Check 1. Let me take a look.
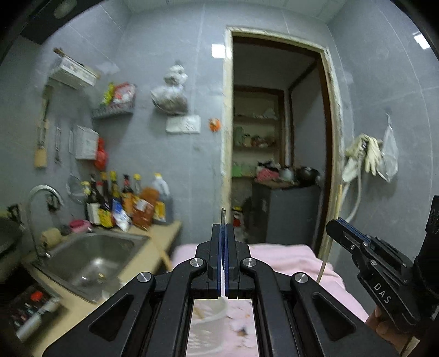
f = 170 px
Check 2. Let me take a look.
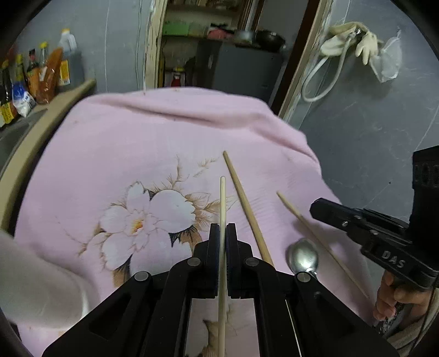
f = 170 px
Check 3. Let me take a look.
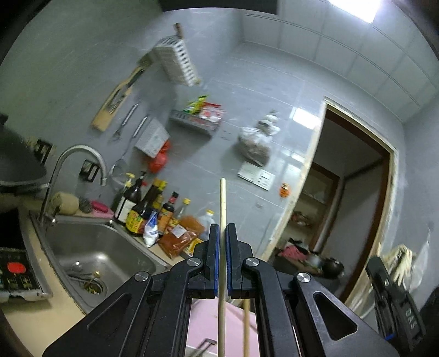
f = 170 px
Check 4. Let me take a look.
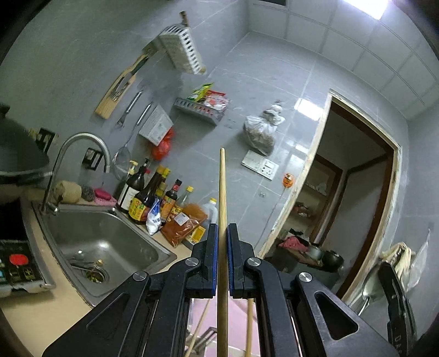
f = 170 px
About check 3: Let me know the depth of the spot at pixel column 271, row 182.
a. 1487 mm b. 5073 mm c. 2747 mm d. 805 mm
d
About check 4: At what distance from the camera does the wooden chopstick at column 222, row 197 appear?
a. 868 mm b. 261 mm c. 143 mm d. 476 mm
c
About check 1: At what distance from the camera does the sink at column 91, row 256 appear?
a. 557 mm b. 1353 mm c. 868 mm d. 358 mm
a
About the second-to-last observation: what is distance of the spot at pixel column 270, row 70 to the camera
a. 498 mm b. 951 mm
b
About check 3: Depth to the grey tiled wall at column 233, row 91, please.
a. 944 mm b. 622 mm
a
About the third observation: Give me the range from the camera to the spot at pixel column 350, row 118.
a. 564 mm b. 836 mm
b
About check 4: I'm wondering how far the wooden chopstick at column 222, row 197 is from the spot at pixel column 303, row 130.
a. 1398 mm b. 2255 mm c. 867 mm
c
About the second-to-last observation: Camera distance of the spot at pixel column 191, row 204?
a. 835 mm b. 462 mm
a
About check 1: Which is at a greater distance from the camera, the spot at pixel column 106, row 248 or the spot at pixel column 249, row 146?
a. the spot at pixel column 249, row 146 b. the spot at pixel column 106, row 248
a
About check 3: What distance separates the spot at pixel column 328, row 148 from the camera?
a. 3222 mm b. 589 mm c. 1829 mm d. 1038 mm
c
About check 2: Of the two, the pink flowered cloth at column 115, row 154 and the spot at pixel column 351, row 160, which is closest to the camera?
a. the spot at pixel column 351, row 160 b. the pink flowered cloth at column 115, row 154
b
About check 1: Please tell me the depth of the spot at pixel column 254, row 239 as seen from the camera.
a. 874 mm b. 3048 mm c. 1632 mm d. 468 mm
c
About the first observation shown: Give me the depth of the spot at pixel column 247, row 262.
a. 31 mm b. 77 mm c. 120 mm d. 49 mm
b
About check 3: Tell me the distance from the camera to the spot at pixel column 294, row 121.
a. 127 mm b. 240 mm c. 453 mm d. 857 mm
d
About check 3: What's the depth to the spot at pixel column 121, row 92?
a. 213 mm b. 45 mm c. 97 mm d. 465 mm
d
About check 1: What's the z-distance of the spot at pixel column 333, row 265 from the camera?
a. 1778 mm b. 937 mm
b
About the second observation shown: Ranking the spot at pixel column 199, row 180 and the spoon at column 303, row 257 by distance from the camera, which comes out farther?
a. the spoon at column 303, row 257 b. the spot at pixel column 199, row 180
b
